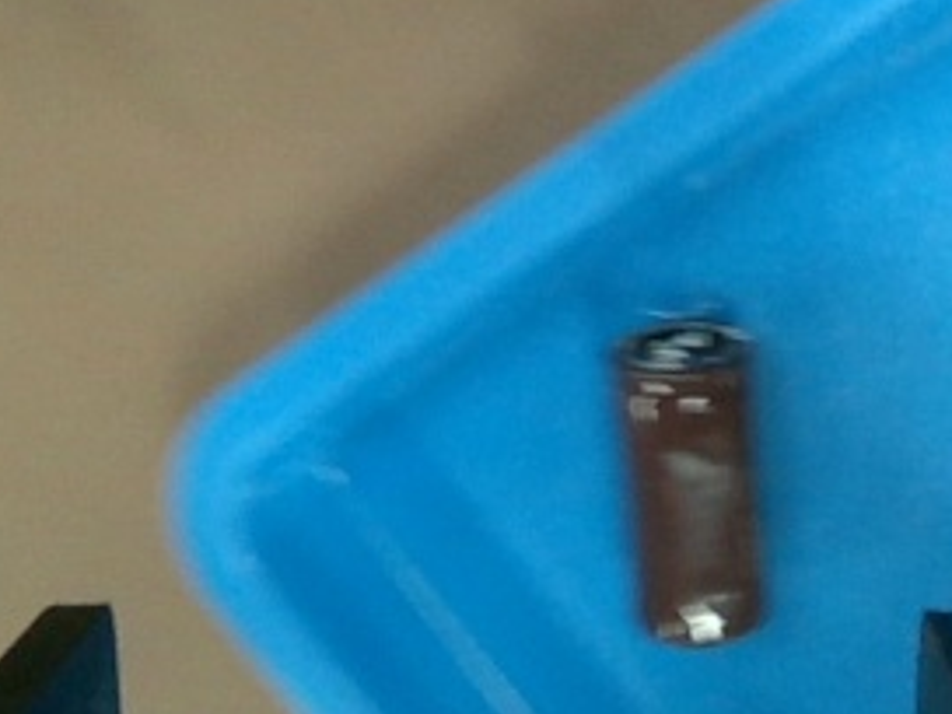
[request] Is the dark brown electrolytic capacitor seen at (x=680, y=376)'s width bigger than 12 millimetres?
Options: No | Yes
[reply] Yes
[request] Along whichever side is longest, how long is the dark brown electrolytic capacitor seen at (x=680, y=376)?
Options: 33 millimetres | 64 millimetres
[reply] 64 millimetres
